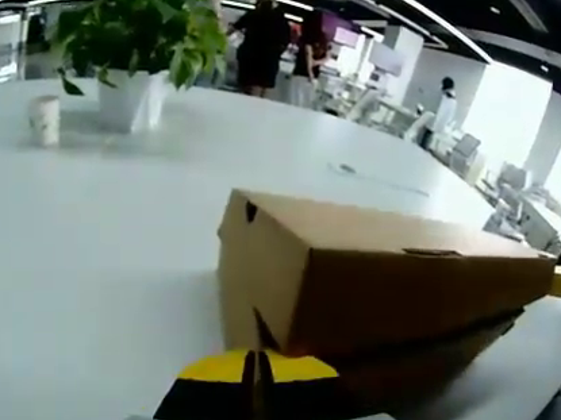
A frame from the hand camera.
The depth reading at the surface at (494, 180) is 3905 millimeters.
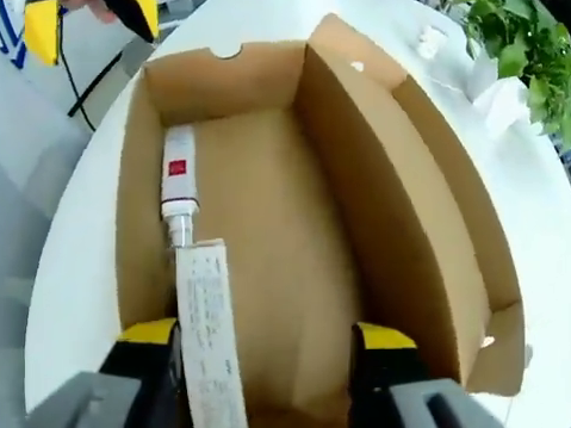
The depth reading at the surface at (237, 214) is 204 millimeters.
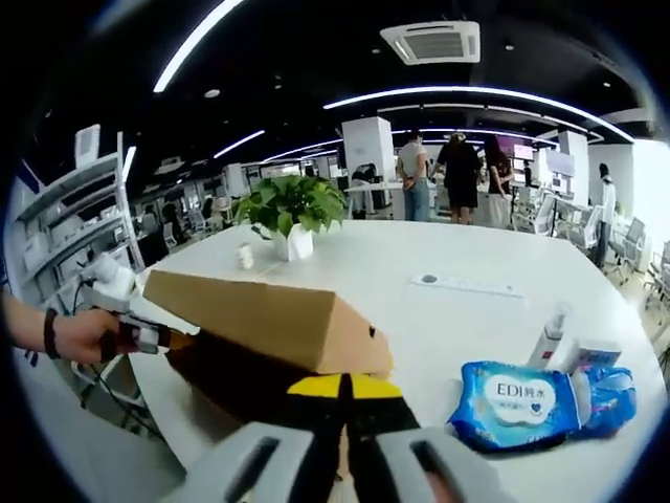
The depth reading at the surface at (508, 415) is 151 millimeters.
